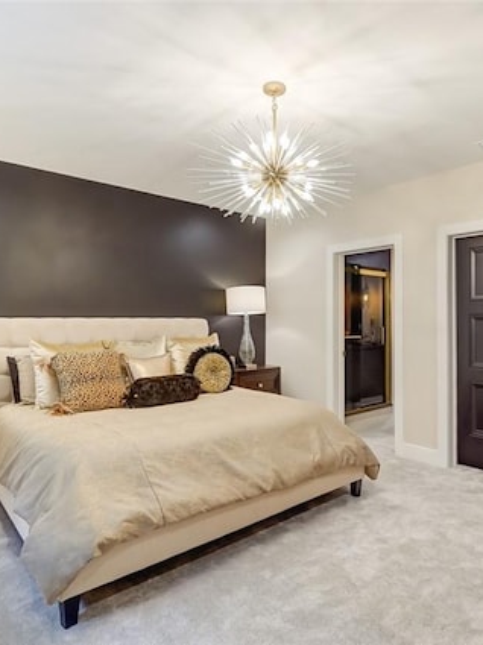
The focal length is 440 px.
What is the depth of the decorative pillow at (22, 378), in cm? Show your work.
Endpoints: (18, 353), (27, 404)
Physical span ≈ 39.1 cm
Span in the image = √((27 − 18)² + (404 − 353)²) = 52 px
Depth = focal length × physical span / span in the image = 440 × 39.1 / 52 = 330.8 cm
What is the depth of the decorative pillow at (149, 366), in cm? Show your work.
Endpoints: (129, 368), (171, 363)
Physical span ≈ 33.5 cm
Span in the image = √((171 − 129)² + (368 − 363)²) = 42 px
Depth = focal length × physical span / span in the image = 440 × 33.5 / 42 = 351.0 cm
